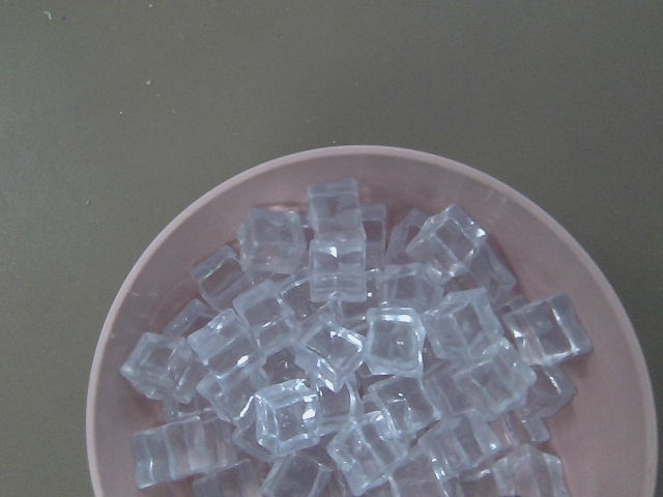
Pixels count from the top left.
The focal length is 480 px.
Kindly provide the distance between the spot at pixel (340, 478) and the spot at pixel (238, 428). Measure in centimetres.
5.1 centimetres
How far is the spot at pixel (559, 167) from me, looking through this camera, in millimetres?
265 millimetres
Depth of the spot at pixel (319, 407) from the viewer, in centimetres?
20.9 centimetres
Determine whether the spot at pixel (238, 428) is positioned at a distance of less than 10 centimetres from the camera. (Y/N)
N
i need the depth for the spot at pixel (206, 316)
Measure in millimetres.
221 millimetres
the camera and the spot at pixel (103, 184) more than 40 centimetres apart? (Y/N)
N
